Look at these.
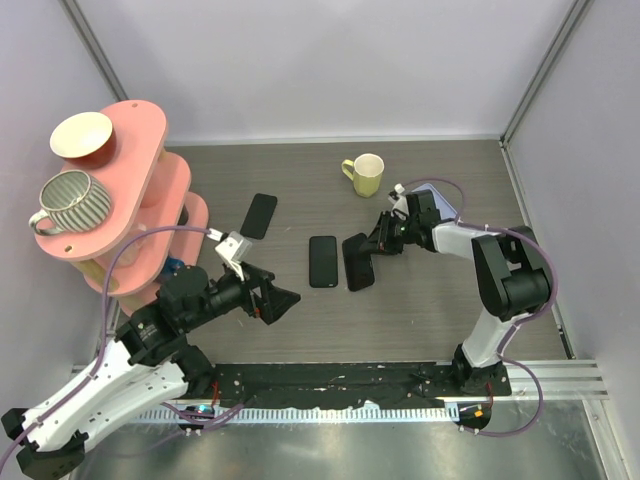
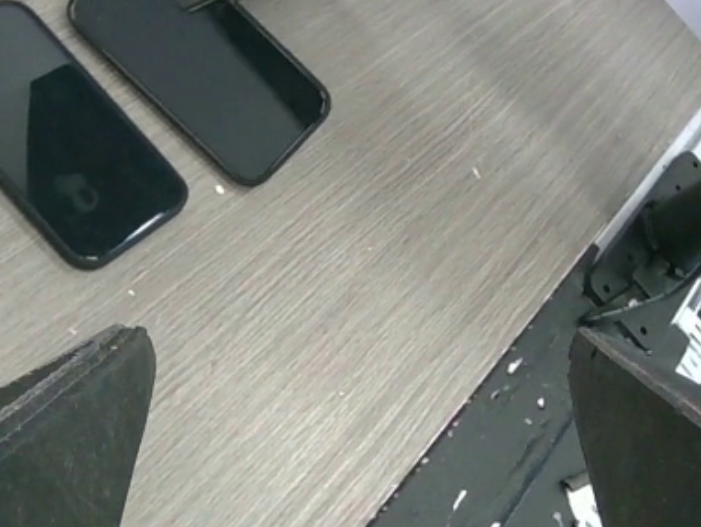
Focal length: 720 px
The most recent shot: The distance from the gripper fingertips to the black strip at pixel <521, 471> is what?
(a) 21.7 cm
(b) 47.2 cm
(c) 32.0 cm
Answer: (c)
